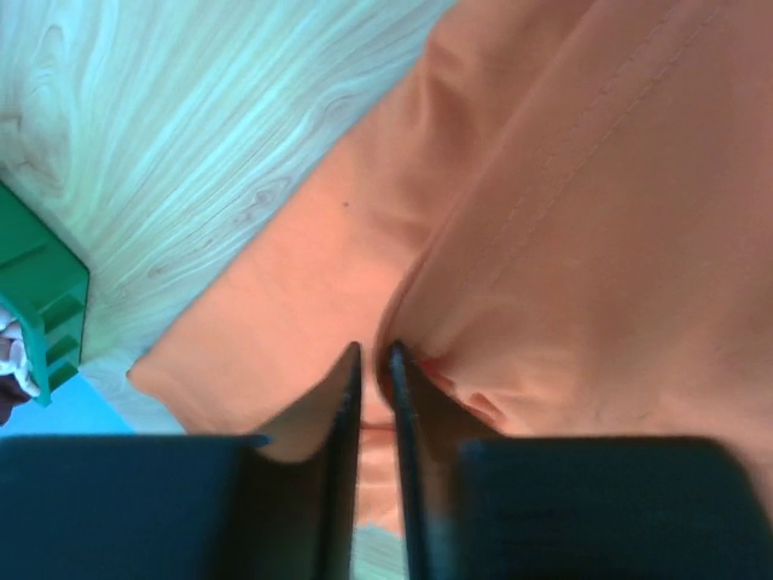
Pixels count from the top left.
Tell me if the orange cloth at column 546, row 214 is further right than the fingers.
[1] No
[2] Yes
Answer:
2
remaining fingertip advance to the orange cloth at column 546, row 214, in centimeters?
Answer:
1.6 centimeters
